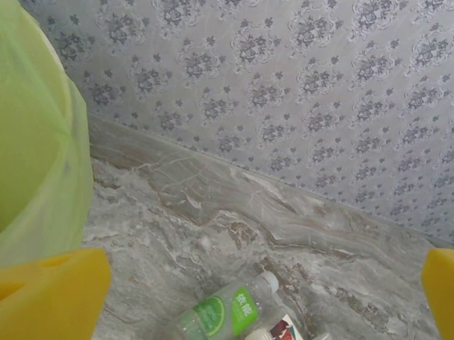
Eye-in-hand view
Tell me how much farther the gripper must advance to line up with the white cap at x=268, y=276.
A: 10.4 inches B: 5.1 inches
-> A
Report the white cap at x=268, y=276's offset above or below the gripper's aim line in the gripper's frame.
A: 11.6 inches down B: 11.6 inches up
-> A
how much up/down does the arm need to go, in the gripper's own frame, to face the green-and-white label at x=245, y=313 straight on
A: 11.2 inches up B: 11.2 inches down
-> B
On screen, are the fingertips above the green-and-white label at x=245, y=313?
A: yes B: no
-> A
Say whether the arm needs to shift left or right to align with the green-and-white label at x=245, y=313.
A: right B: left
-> B
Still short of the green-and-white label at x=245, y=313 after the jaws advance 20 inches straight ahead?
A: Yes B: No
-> B
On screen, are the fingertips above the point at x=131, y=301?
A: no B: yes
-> B
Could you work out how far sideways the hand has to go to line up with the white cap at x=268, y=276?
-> 0.3 inches right
